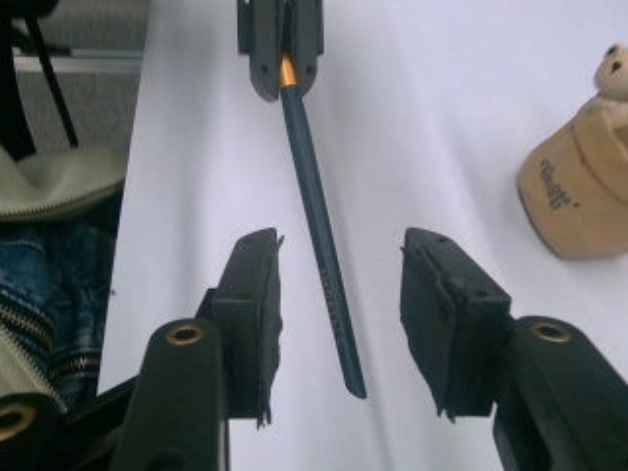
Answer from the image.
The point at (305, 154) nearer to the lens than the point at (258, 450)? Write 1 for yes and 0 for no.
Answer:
1
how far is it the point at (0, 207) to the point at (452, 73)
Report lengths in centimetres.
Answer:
32.5
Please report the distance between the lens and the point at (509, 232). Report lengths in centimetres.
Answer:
27.3
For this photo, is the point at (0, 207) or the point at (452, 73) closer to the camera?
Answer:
point at (0, 207)
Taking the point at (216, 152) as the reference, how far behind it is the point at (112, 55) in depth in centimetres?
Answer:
101.1
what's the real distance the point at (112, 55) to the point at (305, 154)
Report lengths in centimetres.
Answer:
139.9
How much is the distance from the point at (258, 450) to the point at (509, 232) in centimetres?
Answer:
19.6
